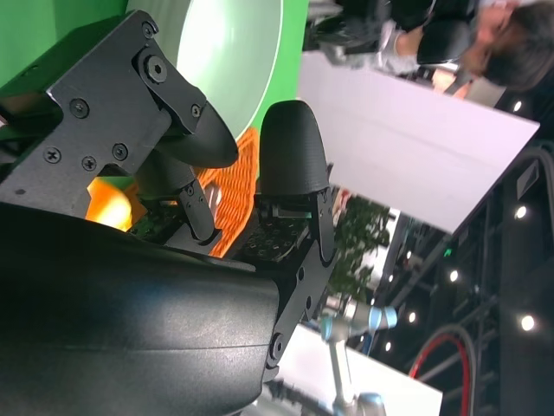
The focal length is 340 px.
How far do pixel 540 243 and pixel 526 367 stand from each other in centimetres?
124.5

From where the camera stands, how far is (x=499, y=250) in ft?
13.825

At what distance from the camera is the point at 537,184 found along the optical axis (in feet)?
12.459

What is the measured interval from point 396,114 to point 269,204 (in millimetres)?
2405

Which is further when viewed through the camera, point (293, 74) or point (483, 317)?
point (483, 317)

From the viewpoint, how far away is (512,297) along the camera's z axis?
3.689 metres

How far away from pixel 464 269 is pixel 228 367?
5695 millimetres

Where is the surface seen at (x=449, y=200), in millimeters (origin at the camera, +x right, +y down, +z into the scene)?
(1268, -49, 2517)

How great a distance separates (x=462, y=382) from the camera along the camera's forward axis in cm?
417.8

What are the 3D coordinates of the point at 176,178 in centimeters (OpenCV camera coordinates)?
(-3.7, -1.0, 11.9)

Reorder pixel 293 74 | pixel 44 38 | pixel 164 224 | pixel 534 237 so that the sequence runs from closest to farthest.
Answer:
1. pixel 164 224
2. pixel 44 38
3. pixel 293 74
4. pixel 534 237

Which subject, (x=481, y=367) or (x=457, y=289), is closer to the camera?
(x=481, y=367)

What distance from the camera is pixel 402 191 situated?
8.725 feet

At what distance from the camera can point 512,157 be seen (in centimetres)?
211.1

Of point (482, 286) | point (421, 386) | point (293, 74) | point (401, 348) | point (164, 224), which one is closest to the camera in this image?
point (164, 224)

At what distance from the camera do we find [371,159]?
2.596m

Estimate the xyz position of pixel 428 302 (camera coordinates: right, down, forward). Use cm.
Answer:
(258.0, 168.3, 587.3)

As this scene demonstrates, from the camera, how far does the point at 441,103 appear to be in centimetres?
211.7

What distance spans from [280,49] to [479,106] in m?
1.858

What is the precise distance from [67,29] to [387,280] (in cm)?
623.1

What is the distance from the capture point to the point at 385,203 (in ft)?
9.231

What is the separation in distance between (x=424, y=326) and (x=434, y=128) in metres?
4.567

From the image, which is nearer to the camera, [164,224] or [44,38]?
[164,224]
